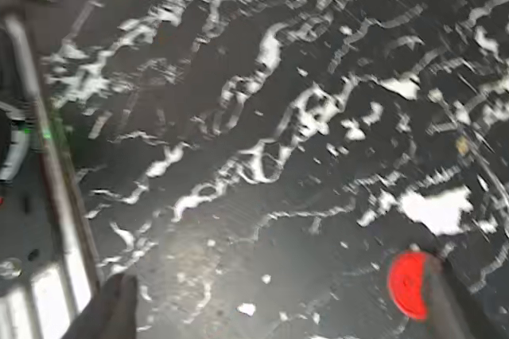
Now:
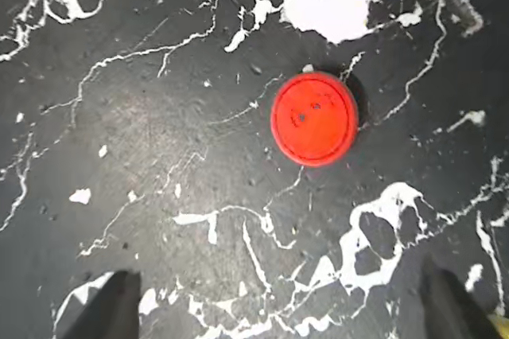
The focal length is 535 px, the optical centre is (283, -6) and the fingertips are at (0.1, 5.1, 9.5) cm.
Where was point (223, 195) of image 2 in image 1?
[348, 328]
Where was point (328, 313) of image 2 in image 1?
out of view
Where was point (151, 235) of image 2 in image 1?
out of view
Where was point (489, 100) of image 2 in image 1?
out of view
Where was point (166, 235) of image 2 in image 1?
out of view
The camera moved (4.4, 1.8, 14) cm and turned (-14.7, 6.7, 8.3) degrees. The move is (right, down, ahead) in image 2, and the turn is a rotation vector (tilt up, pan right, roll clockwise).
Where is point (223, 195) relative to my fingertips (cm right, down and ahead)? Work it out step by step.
Match in image 1: (348, 328)
Lens distortion: small
Without the rotation = (348, 328) rotated by (14.7, -6.7, -8.3) degrees = (314, 152)
Shift in x = 314 - 223 = 91 px
Pixels from centre = 314 - 283 = 31 px
Depth = (focal length * move right - pixels from centre * move ahead) / shift = (535 * 4.4 - 31 * 14) / 91 = (2354 - 434) / 91 = 1920 / 91 = 21.1 cm
Right of the camera ≈ -2.4 cm
Down from the camera ≈ 7.4 cm
Offset = (right, down, depth) - fingertips = (-2.4, 7.4, 21.1) - (0.1, 5.1, 9.5) = (-2.5, 2.3, 11.6) cm
Would closing now pinch that exact spot? no
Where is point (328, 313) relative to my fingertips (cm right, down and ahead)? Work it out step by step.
Match in image 1: out of view, so can't triangulate
Estimated depth ≈ 20.4 cm
Right of the camera ≈ 1.7 cm
Down from the camera ≈ 11.4 cm
Offset = (right, down, depth) - fingertips = (1.7, 11.4, 20.4) - (0.1, 5.1, 9.5) = (1.6, 6.3, 10.9) cm
Would closing now pinch that exact spot? no
